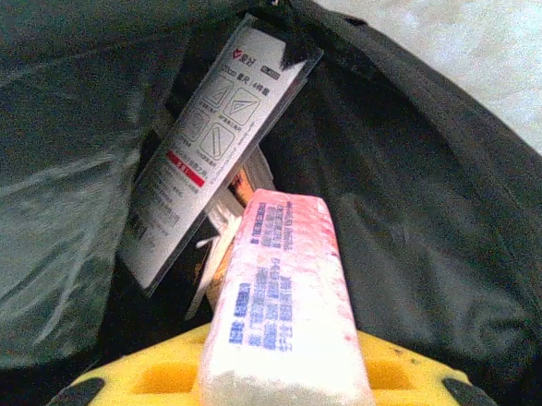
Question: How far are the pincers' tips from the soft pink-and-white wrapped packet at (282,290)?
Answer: Looks like 0.03 metres.

